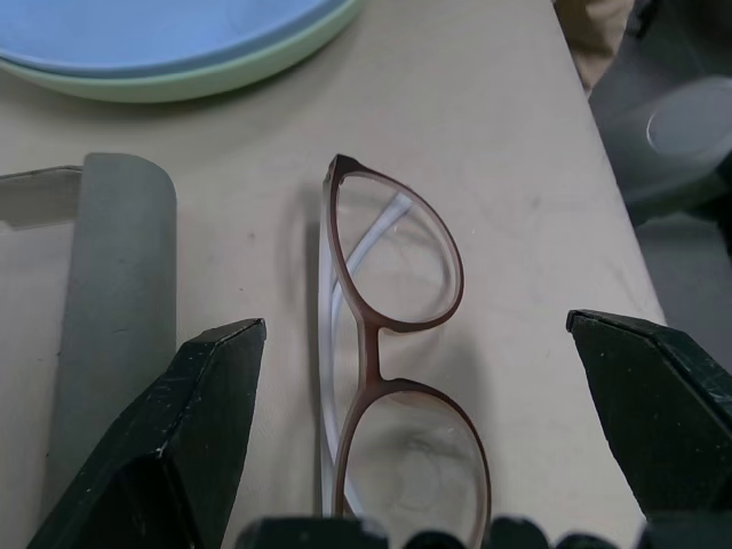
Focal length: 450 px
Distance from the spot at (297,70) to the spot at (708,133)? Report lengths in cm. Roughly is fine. 26 cm
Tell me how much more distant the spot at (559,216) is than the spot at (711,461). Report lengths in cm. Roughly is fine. 9 cm
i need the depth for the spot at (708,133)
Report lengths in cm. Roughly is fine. 27 cm
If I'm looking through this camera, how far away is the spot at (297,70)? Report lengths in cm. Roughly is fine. 17 cm
